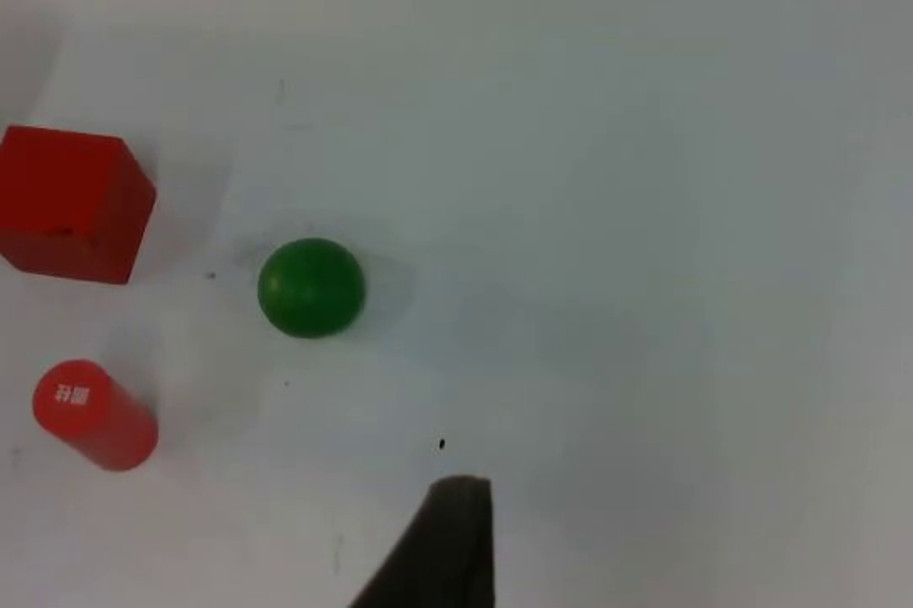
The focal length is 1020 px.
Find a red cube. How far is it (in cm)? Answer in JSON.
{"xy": [68, 206], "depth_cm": 41.7}
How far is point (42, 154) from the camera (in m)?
0.426
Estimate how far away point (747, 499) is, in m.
0.425
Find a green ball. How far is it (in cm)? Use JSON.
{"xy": [312, 285], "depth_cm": 41.8}
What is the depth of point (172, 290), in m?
0.456
